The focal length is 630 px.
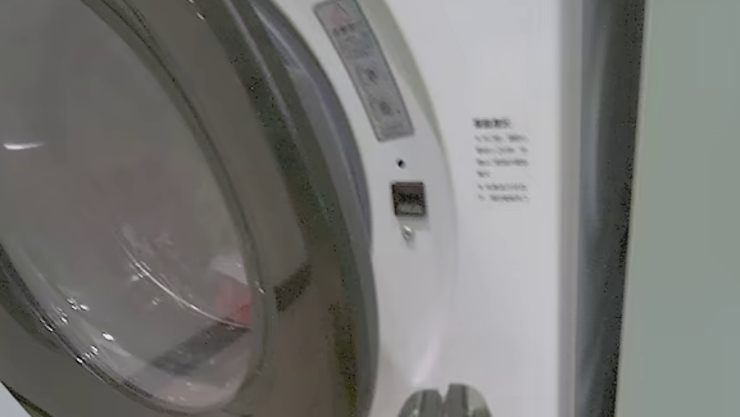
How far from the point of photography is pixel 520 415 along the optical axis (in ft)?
1.33

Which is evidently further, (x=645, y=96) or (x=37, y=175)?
(x=37, y=175)

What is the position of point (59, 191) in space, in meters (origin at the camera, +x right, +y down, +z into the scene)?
(-0.249, -0.011, 0.537)

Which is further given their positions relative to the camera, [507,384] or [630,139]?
[507,384]

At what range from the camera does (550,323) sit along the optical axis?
37.0 centimetres

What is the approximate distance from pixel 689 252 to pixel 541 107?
4.52 inches

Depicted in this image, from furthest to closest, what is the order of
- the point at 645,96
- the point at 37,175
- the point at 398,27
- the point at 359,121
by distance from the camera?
the point at 37,175
the point at 359,121
the point at 398,27
the point at 645,96

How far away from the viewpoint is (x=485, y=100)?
338 mm

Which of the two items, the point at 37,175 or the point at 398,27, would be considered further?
the point at 37,175

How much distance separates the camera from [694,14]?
0.957 feet

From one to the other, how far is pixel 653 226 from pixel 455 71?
136mm

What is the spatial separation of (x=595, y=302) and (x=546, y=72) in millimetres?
153

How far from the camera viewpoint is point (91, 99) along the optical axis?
485 millimetres

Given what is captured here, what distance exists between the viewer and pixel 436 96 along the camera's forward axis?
13.70 inches

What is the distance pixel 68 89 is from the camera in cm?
48.7

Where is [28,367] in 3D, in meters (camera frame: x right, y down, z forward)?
(-0.298, 0.141, 0.559)

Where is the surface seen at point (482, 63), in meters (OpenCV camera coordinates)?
(0.059, -0.074, 0.332)

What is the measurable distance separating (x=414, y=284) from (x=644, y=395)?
166 mm

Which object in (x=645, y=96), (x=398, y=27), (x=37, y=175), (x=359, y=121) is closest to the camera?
(x=645, y=96)

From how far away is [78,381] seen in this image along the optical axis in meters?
0.54

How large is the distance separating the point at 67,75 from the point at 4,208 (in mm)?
142

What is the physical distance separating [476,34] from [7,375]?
50.6 cm

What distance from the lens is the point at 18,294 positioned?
555 millimetres
